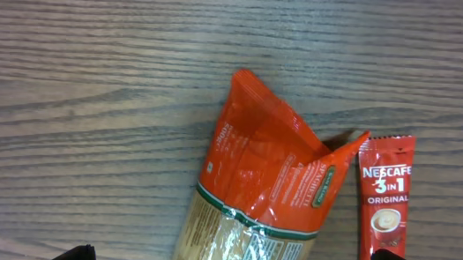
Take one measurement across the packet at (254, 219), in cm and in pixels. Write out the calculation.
True span ≈ 7.6 cm
Edge pixels: (196, 190), (310, 247)
Apparent span = √((310 − 196)² + (247 − 190)²) = 127 px
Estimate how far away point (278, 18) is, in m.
0.166
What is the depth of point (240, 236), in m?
0.159
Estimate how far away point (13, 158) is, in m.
0.201
